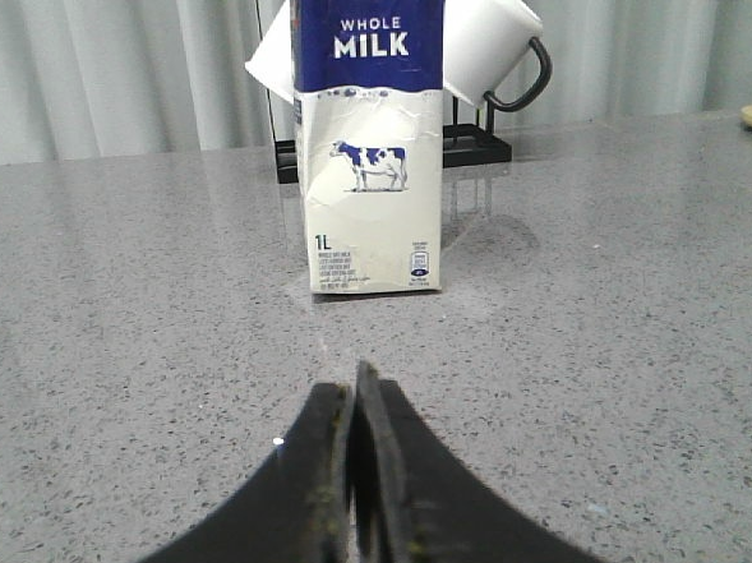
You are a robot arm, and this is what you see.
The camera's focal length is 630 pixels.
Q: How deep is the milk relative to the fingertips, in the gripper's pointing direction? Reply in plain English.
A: The milk: 8.8 inches.
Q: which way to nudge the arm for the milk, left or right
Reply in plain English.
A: Going by the photo, right.
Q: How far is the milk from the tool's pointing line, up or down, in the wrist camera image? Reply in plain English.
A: Jog 1.8 inches up.
